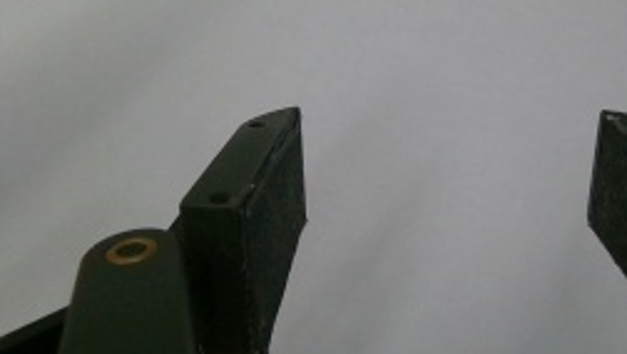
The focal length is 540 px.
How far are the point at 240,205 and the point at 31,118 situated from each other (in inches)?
5.34

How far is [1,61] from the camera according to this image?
19.1cm

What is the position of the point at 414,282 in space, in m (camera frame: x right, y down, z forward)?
(0.031, 0.032, 0.164)

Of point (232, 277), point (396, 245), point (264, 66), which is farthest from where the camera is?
point (264, 66)

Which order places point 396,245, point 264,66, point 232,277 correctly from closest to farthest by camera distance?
point 232,277
point 396,245
point 264,66

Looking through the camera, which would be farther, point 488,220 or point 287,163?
point 488,220

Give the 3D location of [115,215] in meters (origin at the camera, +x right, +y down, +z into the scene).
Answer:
(-0.058, 0.011, 0.173)

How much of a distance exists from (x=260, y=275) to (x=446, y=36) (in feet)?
0.47

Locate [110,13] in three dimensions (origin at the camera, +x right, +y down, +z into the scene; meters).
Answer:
(-0.070, -0.057, 0.197)

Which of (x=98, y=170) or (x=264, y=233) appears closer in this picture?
(x=264, y=233)

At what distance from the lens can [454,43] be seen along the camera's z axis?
19.3 cm

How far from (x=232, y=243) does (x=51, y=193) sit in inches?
4.73

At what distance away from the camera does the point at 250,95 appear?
0.19 meters

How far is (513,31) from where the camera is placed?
0.20m

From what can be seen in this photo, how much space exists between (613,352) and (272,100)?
13.5 cm

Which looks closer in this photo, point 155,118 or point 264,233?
point 264,233

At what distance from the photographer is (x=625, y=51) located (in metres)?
0.19

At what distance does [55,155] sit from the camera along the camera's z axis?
17.9 cm

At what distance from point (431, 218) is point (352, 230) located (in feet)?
0.09

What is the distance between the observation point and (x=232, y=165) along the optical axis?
0.09 meters

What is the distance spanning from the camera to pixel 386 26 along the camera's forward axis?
0.20 meters

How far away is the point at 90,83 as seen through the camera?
188 mm

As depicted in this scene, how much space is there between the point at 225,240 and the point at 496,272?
115 mm
